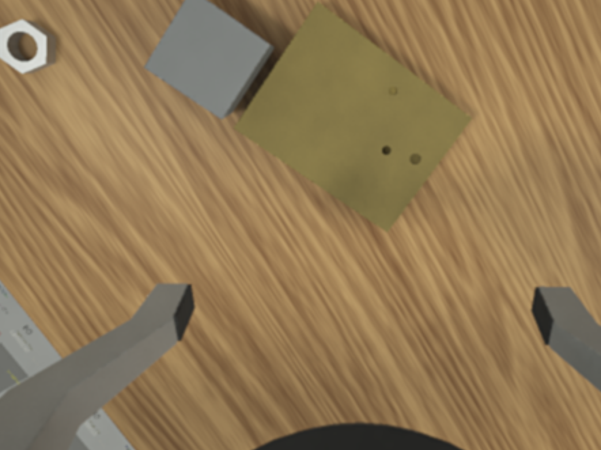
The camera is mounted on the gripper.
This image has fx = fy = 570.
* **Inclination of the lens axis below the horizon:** 75°
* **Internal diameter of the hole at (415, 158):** 0.007 m
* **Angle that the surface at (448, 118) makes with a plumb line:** 90°
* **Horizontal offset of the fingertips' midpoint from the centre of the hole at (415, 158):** 0.052 m
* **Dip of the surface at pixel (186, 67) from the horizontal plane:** 0°
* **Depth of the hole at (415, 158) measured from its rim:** 0.003 m
